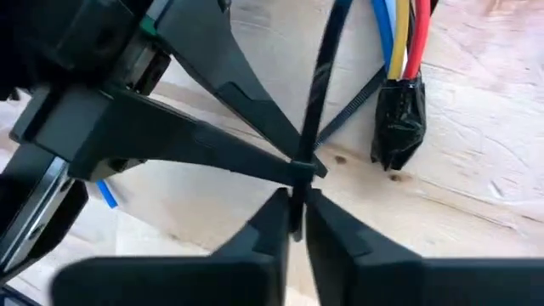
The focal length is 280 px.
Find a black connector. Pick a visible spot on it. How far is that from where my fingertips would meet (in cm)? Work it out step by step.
Where the fingertips would meet: at (299, 201), depth ~ 10.9 cm
Black connector: at (401, 120), depth ~ 12.1 cm
Forward = object depth - fingertip depth = 12.1 - 10.9 = 1.2 cm
Right of the fingertips ~ 4.6 cm
Down from the fingertips ~ -3.3 cm
Straight-line distance = sqrt(forward**2 + right**2 + down**2) = sqrt(1.2**2 + 4.6**2 + (-3.3)**2) = 5.8 cm
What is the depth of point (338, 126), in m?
0.139
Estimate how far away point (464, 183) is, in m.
0.127
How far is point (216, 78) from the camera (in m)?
0.098
